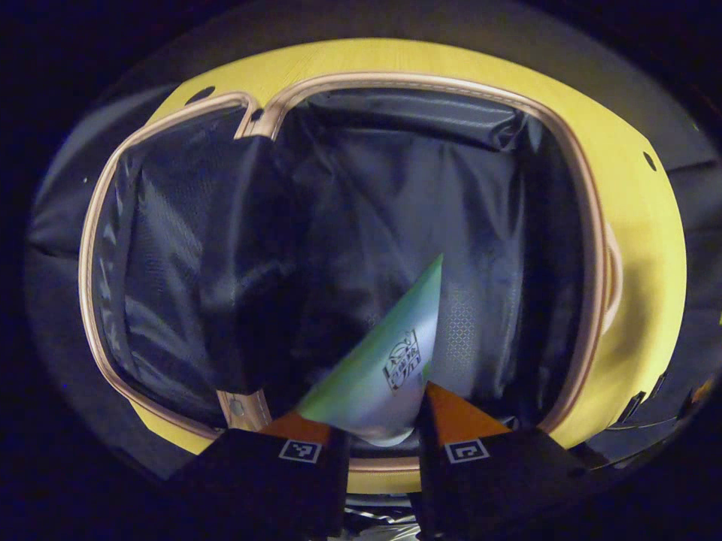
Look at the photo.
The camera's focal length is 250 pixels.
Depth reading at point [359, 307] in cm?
16.4
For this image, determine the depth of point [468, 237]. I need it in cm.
16.1
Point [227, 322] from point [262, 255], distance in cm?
5.0
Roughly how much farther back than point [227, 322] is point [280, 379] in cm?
2.9
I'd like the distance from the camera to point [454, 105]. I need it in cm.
11.6
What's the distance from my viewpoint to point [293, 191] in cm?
16.3
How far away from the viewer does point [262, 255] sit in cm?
13.8
